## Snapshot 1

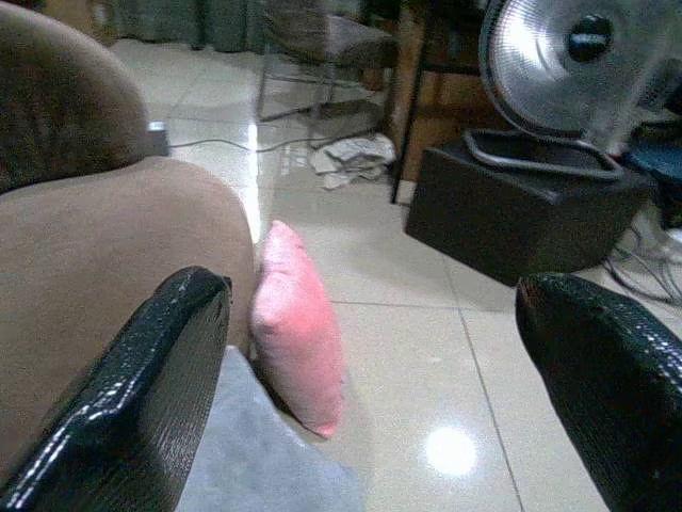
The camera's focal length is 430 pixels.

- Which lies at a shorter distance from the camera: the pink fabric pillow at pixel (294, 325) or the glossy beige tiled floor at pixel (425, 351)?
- The pink fabric pillow
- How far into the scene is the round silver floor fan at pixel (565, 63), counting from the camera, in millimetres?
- 996 millimetres
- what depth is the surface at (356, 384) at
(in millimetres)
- 936 millimetres
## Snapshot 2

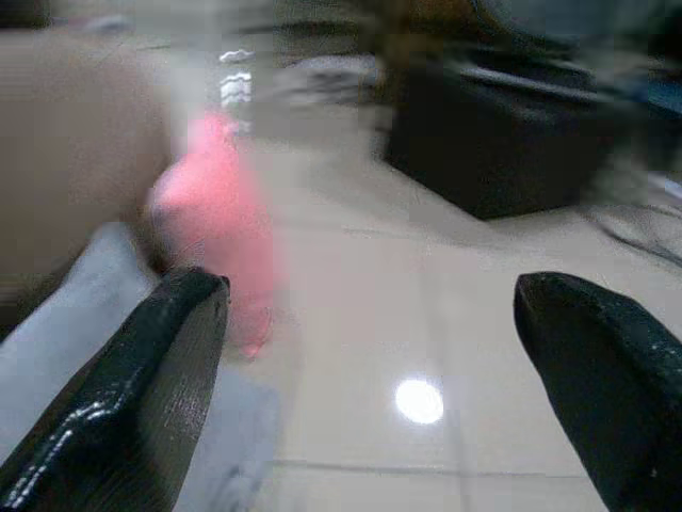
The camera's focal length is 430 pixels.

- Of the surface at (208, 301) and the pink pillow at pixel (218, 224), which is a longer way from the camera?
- The pink pillow at pixel (218, 224)
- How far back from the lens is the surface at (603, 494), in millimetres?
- 74 millimetres
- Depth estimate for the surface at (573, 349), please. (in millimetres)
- 79 millimetres
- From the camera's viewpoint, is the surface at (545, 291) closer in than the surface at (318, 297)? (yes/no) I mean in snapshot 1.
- Yes
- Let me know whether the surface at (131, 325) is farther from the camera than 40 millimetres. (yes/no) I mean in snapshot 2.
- Yes
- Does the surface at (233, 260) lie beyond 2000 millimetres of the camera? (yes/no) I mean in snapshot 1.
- No
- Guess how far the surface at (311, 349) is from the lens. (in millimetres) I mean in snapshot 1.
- 699 millimetres
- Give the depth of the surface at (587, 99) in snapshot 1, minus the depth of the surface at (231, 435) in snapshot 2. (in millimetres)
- 478 millimetres
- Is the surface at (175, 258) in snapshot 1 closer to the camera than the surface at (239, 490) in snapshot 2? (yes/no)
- No
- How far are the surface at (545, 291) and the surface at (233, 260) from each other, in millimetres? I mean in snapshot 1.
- 621 millimetres
